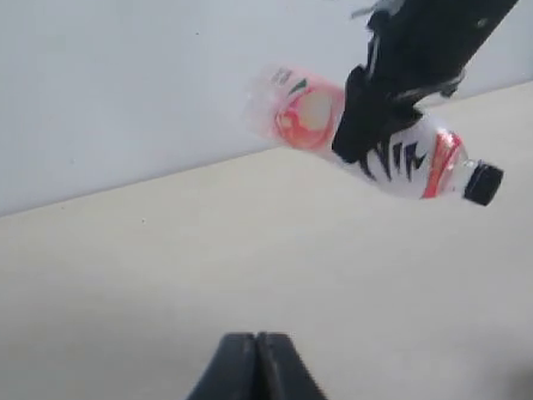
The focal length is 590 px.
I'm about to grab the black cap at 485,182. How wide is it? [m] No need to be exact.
0.02 m, roughly.
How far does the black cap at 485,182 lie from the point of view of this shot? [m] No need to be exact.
Looks like 0.38 m.
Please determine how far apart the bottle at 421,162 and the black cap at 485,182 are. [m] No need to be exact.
It comes to 0.04 m.
